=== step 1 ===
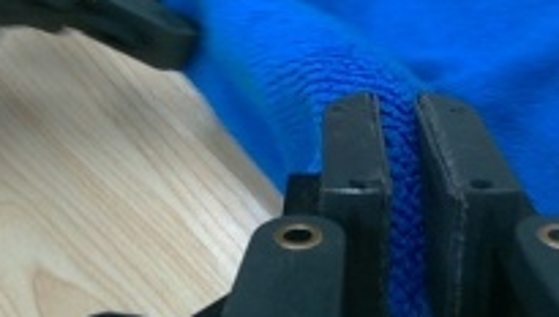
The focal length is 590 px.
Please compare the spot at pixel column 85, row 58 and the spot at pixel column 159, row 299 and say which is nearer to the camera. The spot at pixel column 159, row 299
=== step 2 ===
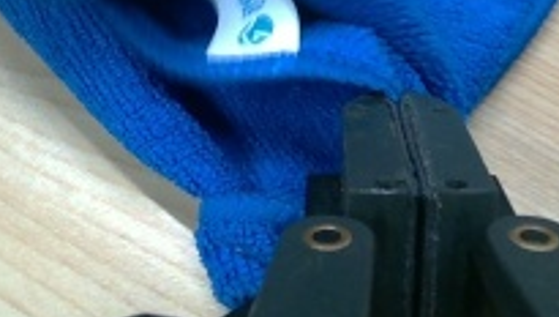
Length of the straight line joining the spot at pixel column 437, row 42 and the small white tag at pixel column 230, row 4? Approx. 1.8 in
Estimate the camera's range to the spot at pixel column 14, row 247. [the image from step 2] Approx. 5.4 in
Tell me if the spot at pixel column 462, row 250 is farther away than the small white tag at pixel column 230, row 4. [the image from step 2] No
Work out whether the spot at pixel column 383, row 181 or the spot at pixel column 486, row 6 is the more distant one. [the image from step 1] The spot at pixel column 486, row 6
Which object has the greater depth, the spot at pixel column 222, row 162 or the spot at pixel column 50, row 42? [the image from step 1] The spot at pixel column 50, row 42
